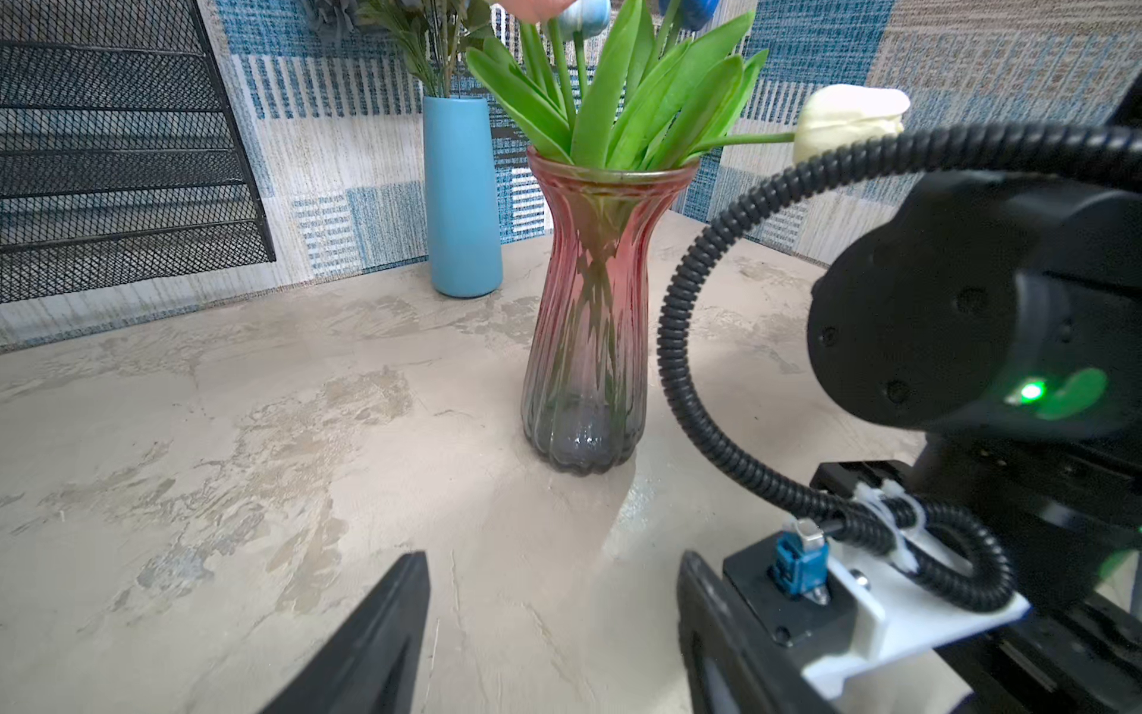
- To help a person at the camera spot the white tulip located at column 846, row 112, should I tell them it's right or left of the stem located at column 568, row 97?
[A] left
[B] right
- B
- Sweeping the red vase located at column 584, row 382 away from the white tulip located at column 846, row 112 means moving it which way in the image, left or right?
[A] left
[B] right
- A
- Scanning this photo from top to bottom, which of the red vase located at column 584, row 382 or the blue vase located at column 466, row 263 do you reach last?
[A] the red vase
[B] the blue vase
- A
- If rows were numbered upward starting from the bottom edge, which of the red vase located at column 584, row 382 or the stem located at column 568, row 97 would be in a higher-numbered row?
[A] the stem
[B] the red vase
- A
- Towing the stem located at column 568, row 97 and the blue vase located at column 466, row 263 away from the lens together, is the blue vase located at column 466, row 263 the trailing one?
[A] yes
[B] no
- B
